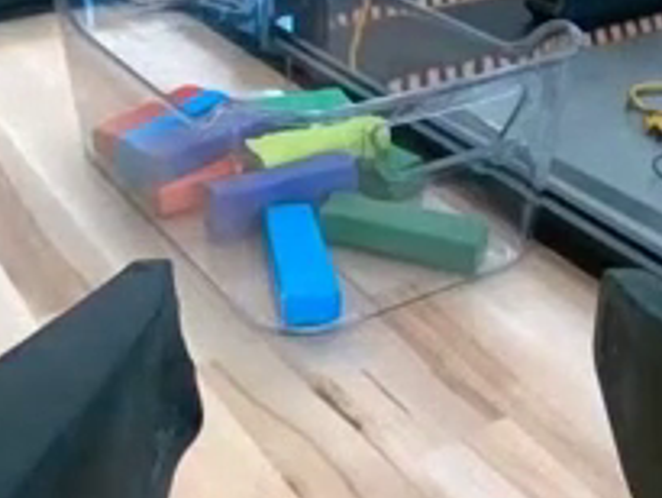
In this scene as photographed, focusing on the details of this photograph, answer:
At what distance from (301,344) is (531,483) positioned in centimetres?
11.1

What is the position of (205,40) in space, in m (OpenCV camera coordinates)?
(-0.088, -0.147, 0.722)

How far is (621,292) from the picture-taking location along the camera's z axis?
10.1 centimetres

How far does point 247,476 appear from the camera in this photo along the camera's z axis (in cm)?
37.1

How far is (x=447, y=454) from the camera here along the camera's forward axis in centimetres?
38.4

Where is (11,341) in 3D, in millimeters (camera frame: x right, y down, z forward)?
(-130, 37, 431)

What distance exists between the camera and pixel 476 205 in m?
0.537

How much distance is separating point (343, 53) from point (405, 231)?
206mm

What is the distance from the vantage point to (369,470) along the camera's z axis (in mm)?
377

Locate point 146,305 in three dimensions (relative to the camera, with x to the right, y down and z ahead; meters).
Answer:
(-0.016, 0.005, 0.094)

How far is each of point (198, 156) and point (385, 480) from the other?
199mm

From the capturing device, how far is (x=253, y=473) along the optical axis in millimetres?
373

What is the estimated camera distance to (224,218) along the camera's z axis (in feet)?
1.626

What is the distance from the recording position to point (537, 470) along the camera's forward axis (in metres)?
0.379

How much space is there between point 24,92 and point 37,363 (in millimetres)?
600

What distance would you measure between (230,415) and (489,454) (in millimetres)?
95

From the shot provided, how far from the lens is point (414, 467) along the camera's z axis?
14.92 inches

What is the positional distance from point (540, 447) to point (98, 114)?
0.291 m
